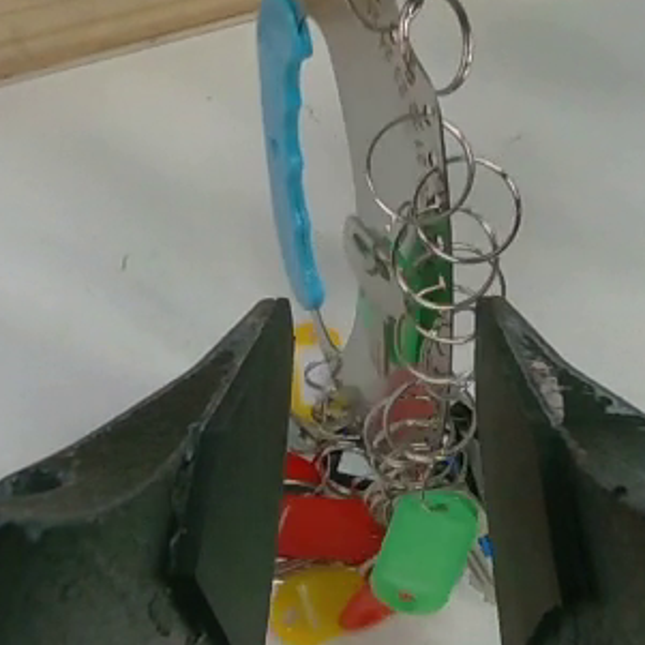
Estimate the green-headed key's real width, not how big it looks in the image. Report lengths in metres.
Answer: 0.022
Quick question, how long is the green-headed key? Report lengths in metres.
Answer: 0.032
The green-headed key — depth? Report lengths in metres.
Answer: 0.211
